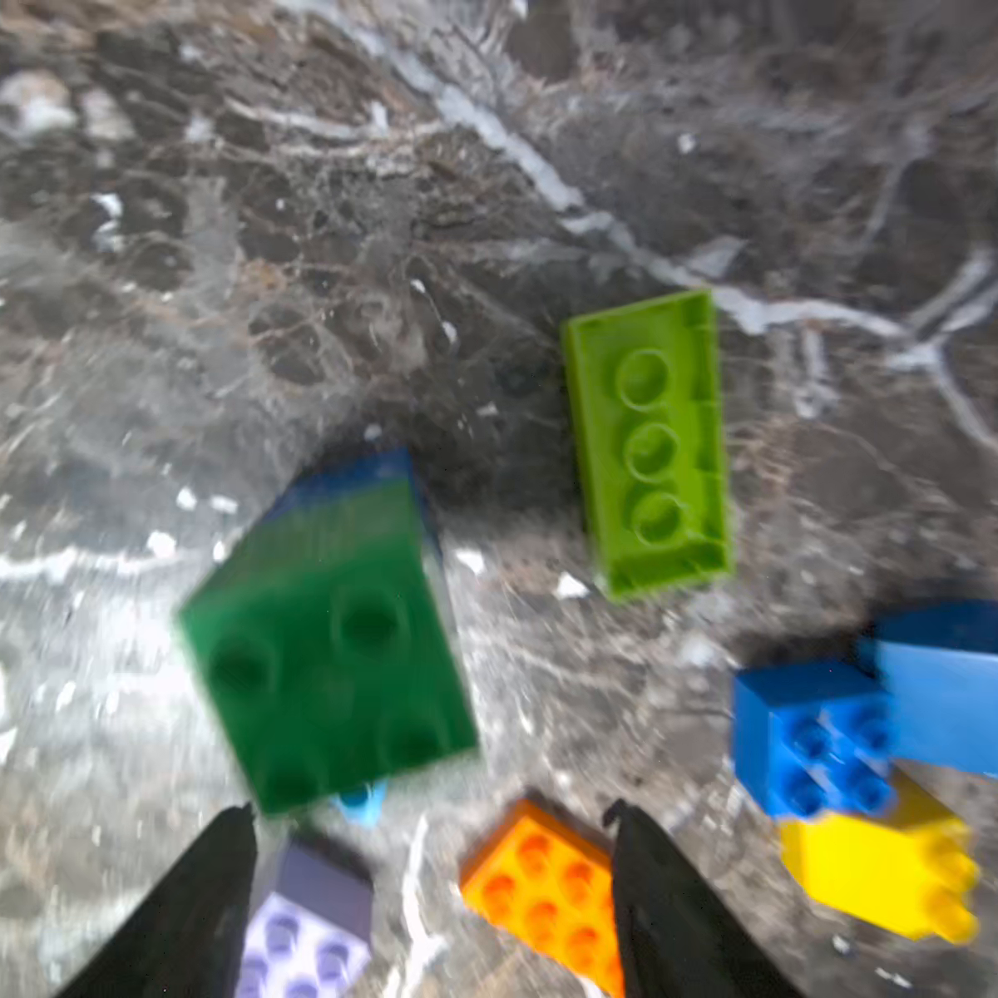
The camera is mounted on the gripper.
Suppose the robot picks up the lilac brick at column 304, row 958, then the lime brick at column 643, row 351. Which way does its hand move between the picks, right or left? right
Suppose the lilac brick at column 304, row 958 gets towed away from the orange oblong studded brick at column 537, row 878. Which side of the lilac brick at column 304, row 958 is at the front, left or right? left
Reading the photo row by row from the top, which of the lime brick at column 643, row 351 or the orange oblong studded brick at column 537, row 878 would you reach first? the lime brick
